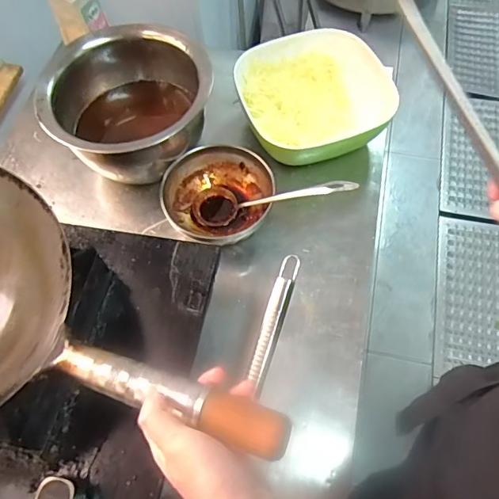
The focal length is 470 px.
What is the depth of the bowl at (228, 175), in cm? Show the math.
Endpoints: (159, 191), (275, 191)
Actual span: about 18.3 cm
Span in the image = 275 - 159 = 116 px
Distance from the camera = focal length * actual span / span in the image = 470 * 18.3 / 116 = 74.1 cm
